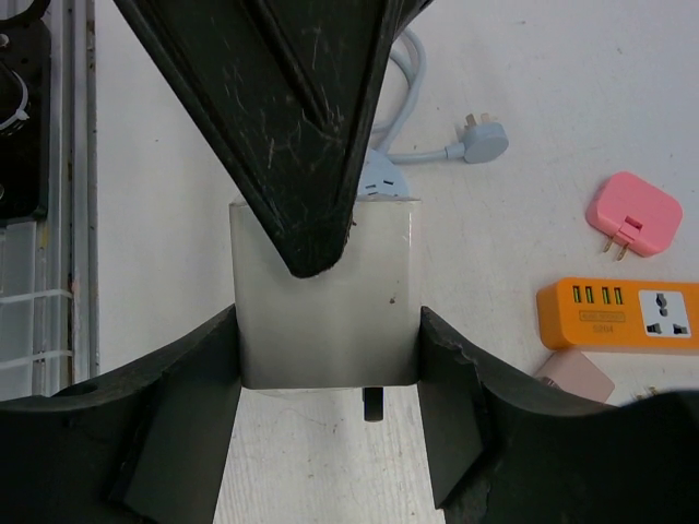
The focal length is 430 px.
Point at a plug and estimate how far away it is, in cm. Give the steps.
Pixel: (639, 217)
Opposite edges: (594, 199), (671, 242)
Size in pixels = sqrt((671 - 594)**2 + (242 - 199)**2) = 88 px
True size ~ 6.8 cm
Distance = focal length * true size / size in pixels = 430 * 6.8 / 88 = 33.2 cm
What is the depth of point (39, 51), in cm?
36.8
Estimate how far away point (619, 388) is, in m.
0.32
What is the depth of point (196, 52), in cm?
8.4
